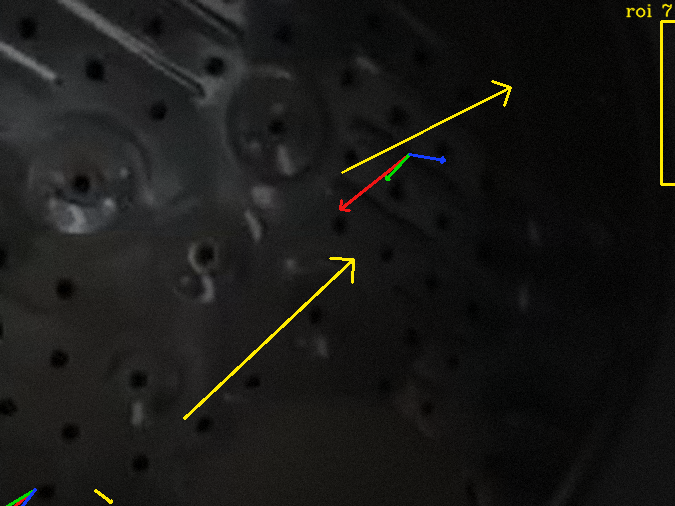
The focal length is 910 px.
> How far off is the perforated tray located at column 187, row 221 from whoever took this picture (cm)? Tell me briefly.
I'd say 31.9 centimetres.
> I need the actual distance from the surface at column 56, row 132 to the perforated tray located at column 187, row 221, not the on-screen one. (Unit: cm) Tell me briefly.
About 5.3 centimetres.
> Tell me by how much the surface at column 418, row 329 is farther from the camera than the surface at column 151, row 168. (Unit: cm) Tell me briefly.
About 5.8 centimetres further away.
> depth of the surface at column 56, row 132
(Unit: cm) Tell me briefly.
Looks like 29.5 centimetres.
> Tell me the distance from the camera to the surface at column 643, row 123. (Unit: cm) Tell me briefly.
I'd estimate 31.7 centimetres.
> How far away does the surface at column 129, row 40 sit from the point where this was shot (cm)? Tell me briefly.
30.1 centimetres, roughly.
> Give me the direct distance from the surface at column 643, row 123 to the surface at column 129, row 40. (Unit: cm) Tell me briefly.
Close to 17.3 centimetres.
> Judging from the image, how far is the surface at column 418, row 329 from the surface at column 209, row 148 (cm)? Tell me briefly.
roughly 11.3 centimetres
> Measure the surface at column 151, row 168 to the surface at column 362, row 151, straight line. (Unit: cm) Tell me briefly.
The distance is about 8.1 centimetres.
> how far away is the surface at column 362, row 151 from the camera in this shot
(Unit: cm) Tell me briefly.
Estimated at 34.6 centimetres.
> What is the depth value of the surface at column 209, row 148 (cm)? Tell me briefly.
Looks like 31.9 centimetres.
